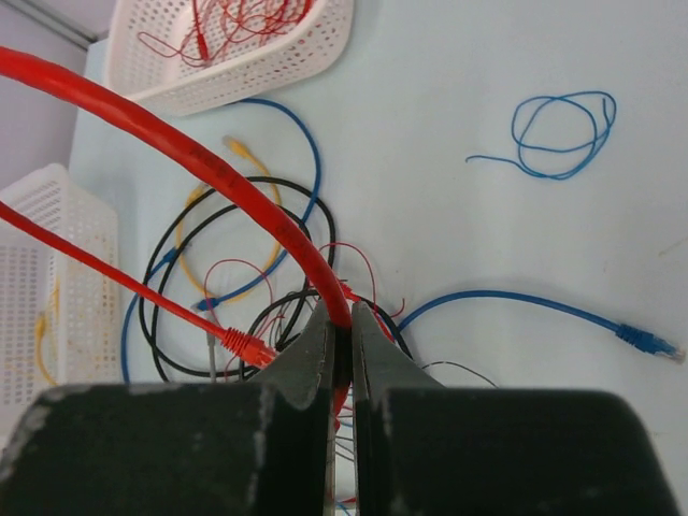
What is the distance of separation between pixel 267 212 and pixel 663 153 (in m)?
0.368

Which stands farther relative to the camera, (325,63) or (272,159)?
(272,159)

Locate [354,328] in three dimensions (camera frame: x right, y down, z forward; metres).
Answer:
(0.001, 0.018, 0.113)

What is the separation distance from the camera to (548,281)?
0.355 meters

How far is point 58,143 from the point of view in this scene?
76.1cm

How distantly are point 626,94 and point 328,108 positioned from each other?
295mm

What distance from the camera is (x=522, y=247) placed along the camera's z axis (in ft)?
1.209

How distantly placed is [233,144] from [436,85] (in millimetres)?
264

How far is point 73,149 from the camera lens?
0.727 meters

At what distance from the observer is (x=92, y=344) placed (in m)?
0.537

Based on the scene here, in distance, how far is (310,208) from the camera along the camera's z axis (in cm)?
46.8

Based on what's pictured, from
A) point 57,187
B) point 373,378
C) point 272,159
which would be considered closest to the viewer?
point 373,378

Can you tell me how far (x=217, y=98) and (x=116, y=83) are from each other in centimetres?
14.3

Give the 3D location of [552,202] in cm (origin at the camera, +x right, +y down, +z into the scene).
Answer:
(17.7, -5.0, 36.3)

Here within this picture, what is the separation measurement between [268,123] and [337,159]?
0.120 meters

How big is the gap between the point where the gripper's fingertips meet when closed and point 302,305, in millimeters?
307

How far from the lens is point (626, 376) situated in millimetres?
319

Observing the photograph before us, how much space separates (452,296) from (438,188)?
107mm

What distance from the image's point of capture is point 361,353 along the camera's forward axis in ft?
0.308

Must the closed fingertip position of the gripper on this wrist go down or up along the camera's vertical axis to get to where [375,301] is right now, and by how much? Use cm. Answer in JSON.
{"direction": "down", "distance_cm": 2.4}

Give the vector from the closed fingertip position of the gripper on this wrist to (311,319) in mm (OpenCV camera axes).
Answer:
(-9, 0, -32)

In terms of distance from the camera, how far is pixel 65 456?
0.031m

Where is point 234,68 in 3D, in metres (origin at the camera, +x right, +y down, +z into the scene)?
(-0.123, -0.208, 0.451)

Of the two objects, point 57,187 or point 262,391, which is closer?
point 262,391

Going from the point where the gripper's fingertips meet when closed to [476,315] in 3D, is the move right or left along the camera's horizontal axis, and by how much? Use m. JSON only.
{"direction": "right", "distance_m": 0.116}

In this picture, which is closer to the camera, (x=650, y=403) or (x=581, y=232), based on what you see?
(x=650, y=403)

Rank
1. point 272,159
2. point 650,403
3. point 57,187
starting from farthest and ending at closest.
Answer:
point 57,187, point 272,159, point 650,403
